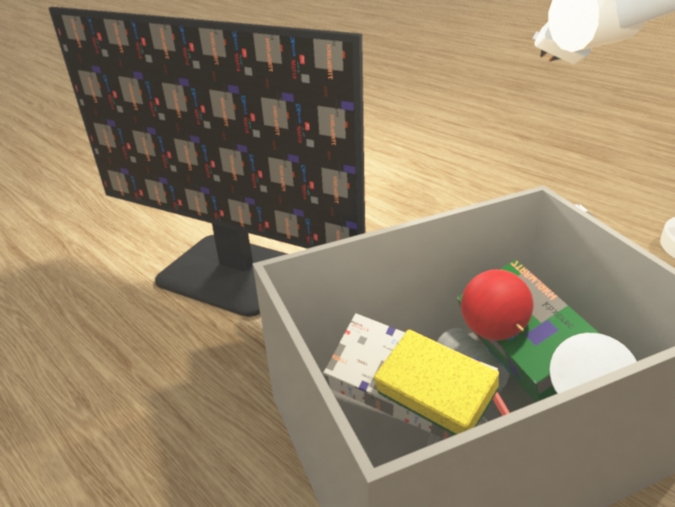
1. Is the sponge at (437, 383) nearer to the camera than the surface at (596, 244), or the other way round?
The sponge at (437, 383).
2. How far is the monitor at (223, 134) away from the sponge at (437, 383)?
48.1 centimetres.
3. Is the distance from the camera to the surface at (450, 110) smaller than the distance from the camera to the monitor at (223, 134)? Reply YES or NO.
NO.
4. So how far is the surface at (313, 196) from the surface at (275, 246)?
27.5 centimetres.
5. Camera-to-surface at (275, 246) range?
106.7 centimetres.
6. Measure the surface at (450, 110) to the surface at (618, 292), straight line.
101.6 centimetres.
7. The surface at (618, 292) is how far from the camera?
67.5 centimetres.
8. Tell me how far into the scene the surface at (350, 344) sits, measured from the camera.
64.3 centimetres.
